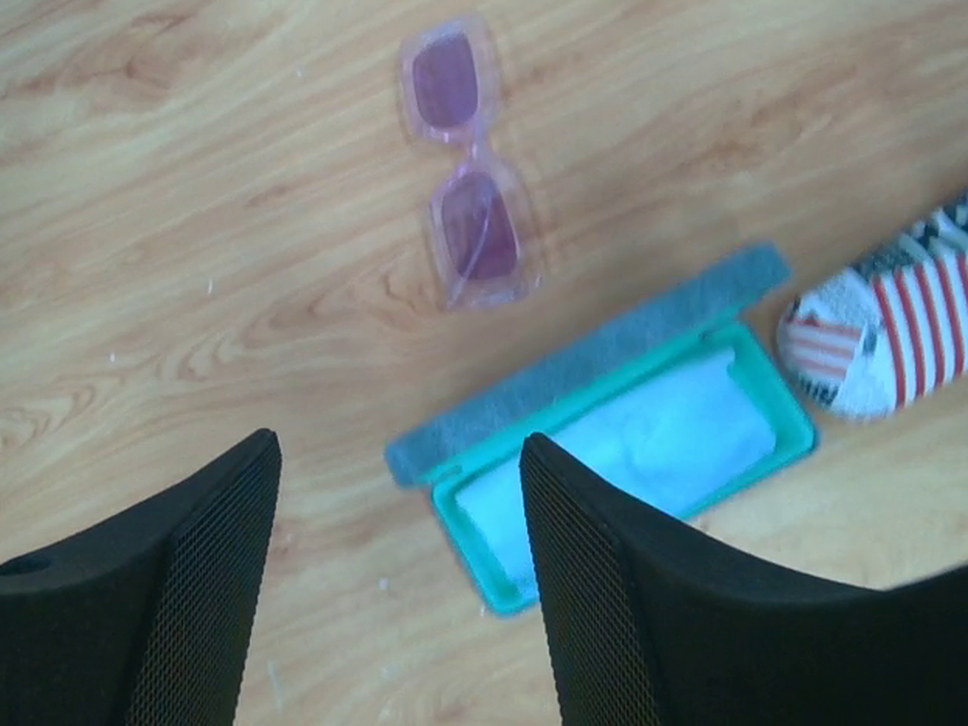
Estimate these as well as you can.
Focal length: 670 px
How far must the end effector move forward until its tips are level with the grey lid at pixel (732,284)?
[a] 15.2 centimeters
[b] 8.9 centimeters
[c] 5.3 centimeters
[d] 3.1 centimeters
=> [b]
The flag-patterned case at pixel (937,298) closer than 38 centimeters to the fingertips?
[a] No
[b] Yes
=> [b]
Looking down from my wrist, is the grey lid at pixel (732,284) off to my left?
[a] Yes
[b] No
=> [b]
